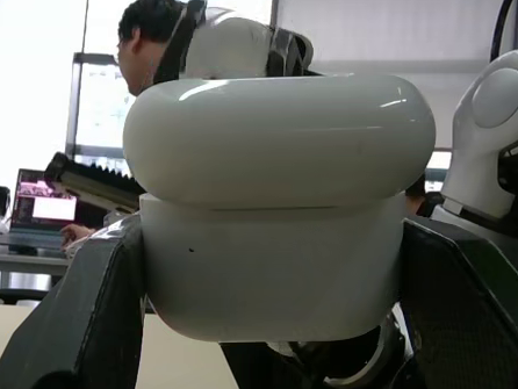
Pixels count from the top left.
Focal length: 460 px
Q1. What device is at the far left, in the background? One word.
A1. Laptop

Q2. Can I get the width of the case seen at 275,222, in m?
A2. roughly 0.052 m

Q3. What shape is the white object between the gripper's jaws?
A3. Rounded, like a pill-shaped box

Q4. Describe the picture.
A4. A glossy white rounded case is held between dark gripper jaws, with white robot arm parts, a person and a laptop in the background.

